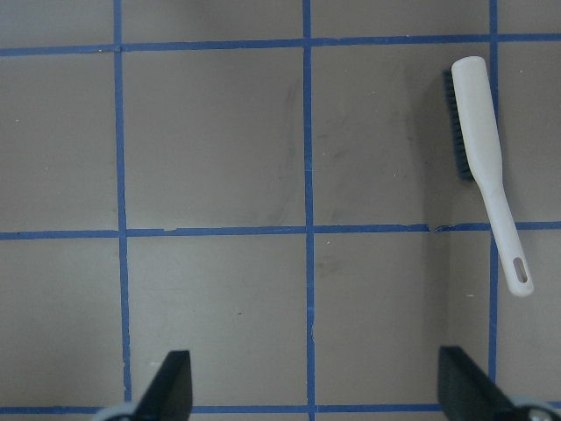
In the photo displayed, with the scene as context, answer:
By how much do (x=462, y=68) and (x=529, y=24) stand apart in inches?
5.03

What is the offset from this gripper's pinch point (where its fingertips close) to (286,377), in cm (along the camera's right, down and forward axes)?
(-1.0, 16.6, 37.9)

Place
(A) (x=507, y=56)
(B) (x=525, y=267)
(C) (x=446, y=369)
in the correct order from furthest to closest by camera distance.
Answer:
1. (A) (x=507, y=56)
2. (B) (x=525, y=267)
3. (C) (x=446, y=369)

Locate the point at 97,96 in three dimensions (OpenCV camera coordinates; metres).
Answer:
(-0.243, -0.144, 0.524)

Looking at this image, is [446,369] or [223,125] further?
[223,125]

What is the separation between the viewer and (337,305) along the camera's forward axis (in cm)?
53.4

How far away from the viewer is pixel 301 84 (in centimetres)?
52.0

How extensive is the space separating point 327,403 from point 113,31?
562 millimetres

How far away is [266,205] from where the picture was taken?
52.8 cm

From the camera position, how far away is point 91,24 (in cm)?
51.9

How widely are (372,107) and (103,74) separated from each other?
348mm

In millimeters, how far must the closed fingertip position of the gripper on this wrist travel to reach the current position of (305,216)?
372

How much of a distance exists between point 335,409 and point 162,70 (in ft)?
1.636

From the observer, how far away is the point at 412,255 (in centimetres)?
52.9

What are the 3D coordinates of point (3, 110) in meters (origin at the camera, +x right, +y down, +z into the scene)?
(-0.368, -0.128, 0.526)

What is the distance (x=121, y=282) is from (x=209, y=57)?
1.036ft

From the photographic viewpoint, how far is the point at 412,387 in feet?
1.760

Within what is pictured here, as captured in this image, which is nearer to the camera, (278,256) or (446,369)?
(446,369)

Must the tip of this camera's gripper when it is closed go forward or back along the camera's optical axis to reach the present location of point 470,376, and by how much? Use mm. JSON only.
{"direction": "back", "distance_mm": 37}

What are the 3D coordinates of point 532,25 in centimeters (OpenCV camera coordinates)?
(31.3, -23.1, 51.0)

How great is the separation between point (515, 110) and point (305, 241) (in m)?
0.318

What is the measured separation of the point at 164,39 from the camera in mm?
519

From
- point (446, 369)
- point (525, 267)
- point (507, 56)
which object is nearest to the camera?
point (446, 369)

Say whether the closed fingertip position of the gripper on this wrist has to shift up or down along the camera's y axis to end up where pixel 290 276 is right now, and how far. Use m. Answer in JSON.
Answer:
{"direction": "down", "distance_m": 0.031}

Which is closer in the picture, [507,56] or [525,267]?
[525,267]

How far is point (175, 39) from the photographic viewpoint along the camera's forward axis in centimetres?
51.9

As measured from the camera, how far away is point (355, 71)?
0.518 m
